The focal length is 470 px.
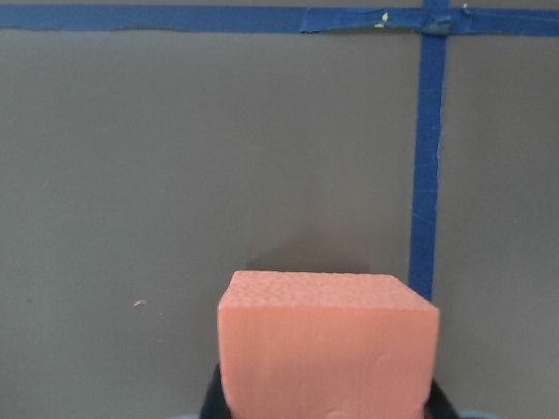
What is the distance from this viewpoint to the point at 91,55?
18.3 cm

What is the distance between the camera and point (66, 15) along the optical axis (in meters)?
0.182

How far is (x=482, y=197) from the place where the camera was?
0.182 meters

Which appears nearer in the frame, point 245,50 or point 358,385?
point 358,385

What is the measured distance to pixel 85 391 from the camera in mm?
191

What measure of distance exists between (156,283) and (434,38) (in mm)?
142

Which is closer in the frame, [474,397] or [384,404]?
[384,404]

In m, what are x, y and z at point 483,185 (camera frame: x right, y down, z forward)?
(0.078, -0.009, 0.181)

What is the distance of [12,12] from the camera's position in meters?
0.182

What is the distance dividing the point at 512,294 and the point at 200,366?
0.126 m

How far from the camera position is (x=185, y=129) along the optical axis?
18.3 cm

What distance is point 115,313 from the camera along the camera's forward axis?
7.42 inches

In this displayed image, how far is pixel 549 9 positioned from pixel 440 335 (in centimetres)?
13.0

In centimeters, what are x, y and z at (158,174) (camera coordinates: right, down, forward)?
(-4.7, -1.4, 18.5)

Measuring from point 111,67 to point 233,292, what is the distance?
4.10 inches

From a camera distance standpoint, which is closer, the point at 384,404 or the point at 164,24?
the point at 384,404

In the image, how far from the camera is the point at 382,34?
17.9 cm

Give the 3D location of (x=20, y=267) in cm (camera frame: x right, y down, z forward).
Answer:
(-10.3, 2.3, 18.9)

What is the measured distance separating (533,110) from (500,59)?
2.3 cm

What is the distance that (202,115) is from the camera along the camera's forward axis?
183 mm

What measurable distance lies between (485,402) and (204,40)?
17.9 centimetres
